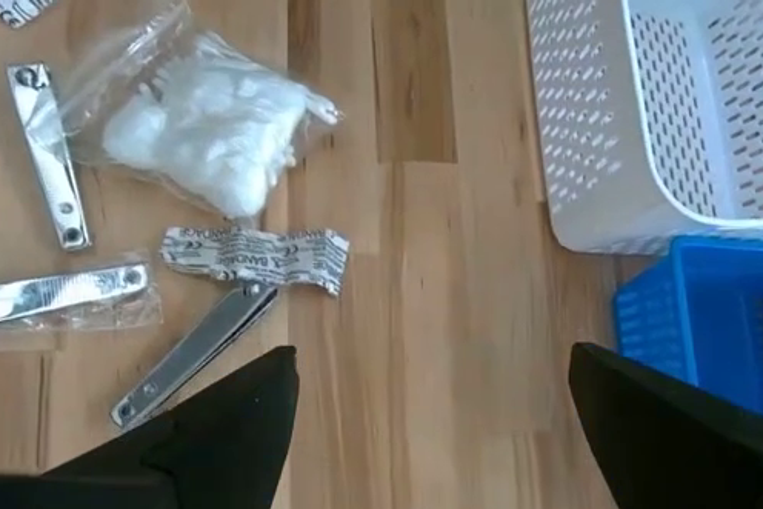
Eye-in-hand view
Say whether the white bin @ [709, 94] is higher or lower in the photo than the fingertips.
higher
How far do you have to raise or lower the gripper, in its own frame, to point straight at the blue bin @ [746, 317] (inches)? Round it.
down: 3 inches
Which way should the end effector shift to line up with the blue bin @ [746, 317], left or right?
right
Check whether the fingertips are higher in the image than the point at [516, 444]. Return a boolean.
true
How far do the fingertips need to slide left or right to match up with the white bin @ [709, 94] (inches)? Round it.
right: 8 inches
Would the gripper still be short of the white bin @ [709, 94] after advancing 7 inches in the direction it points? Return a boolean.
true
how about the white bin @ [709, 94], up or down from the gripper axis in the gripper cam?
up
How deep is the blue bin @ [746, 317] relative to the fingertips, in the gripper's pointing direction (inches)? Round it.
about 6 inches
